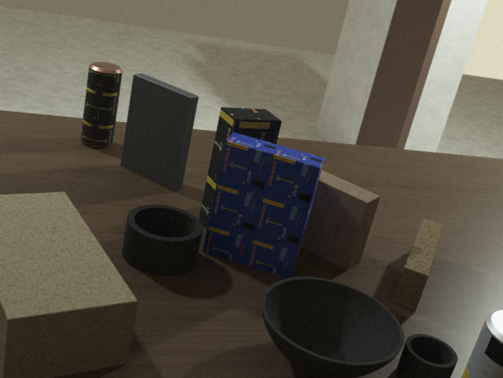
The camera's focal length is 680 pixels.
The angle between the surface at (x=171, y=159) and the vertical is 0 deg.
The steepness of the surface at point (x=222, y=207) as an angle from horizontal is 90 deg.
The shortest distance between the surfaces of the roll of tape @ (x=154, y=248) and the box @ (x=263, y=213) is 13 millimeters.
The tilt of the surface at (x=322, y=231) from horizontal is 90 deg.
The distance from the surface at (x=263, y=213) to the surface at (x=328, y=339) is 178 millimeters.
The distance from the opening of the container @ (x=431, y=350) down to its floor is 36 millimeters.
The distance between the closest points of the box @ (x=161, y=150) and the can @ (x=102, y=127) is 61 millimeters.
